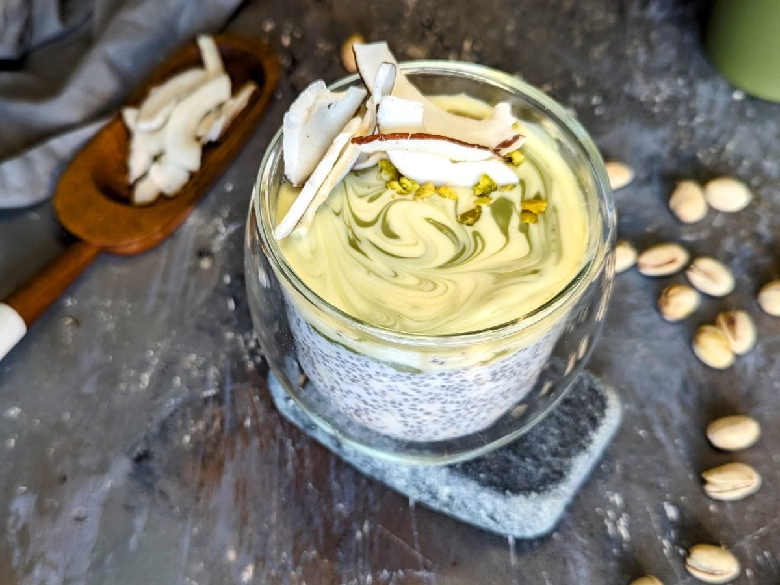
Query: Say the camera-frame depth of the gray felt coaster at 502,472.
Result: About 357 mm
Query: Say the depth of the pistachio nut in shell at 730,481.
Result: About 352 mm
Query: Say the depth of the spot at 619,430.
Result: About 366 mm
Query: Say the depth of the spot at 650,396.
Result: About 373 mm
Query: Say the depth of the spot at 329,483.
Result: About 356 mm
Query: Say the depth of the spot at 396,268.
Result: About 307 mm
